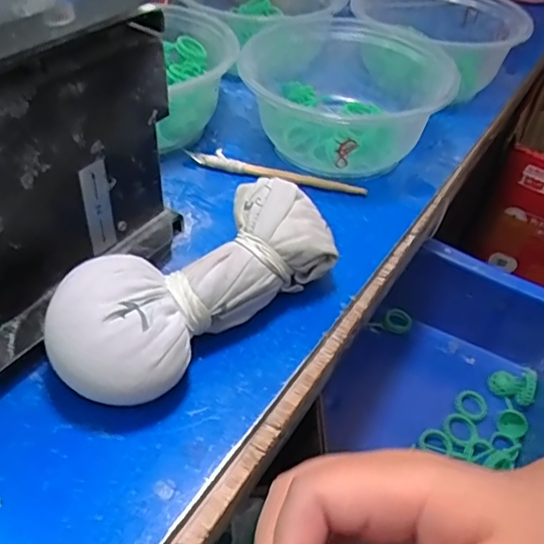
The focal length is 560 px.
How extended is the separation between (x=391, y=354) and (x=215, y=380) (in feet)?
0.730

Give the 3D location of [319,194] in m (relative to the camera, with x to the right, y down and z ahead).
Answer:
(0.029, -0.048, 0.347)

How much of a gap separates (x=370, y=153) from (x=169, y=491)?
0.228m

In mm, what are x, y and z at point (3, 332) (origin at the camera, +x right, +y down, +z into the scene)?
(-117, 26, 244)

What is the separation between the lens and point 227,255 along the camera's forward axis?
253 mm

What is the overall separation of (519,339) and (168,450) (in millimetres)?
300

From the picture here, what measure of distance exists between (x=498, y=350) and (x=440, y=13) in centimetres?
29.5

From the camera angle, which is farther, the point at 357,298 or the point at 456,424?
the point at 456,424

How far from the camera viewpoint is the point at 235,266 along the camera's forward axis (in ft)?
0.817

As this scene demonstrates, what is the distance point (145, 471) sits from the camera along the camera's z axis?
220 mm

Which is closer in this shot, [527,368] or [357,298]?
[357,298]

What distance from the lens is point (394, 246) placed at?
1.056 ft

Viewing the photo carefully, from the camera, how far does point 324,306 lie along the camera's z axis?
287mm

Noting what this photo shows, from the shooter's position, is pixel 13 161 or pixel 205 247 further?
pixel 205 247

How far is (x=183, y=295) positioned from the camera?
24.1 centimetres

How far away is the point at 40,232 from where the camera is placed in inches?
9.58

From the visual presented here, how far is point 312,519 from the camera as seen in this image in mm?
181

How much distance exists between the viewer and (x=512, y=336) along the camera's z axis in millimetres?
421

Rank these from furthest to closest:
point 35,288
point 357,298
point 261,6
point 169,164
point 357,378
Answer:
point 261,6
point 357,378
point 169,164
point 357,298
point 35,288

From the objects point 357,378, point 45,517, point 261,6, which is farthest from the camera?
point 261,6

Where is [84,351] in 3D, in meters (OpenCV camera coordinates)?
(-0.072, 0.030, 0.215)

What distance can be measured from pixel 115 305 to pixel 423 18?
406mm

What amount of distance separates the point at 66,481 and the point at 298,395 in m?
0.101
